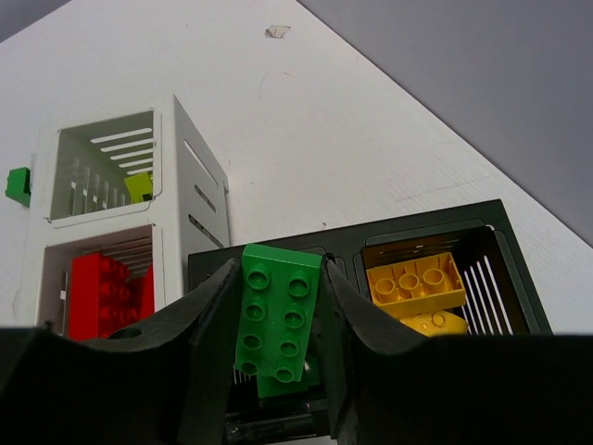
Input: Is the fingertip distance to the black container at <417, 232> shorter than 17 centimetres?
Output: yes
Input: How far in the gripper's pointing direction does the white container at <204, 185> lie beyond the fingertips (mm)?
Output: 131 millimetres
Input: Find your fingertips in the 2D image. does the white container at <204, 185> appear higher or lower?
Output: higher
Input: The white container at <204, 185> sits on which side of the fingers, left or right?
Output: left
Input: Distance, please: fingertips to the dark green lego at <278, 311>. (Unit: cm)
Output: 1.7 centimetres
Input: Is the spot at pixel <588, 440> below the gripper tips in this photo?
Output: yes
